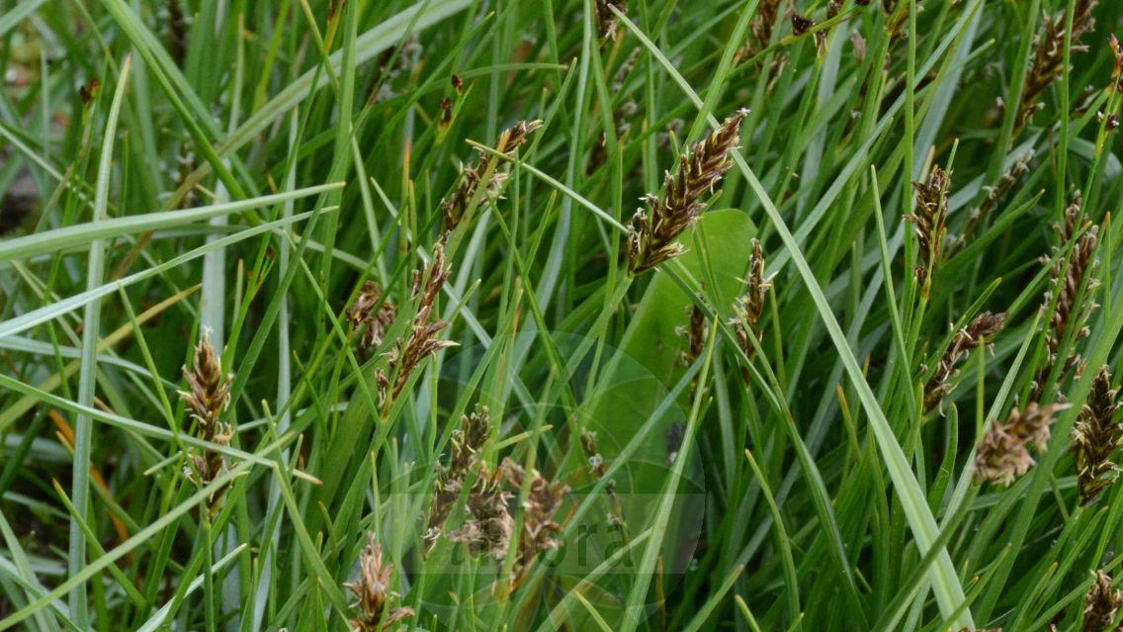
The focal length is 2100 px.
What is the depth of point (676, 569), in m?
0.310
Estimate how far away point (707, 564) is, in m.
0.304
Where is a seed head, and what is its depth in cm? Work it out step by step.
Location: (208, 417)
Endpoints: (206, 332), (211, 516)
Size in pixels = sqrt((211 - 206)**2 + (516 - 332)**2) = 184 px
Physical size ~ 2.0 cm
Depth = focal length * physical size / size in pixels = 2100 * 2.0 / 184 = 22.8 cm
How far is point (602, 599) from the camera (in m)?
0.288
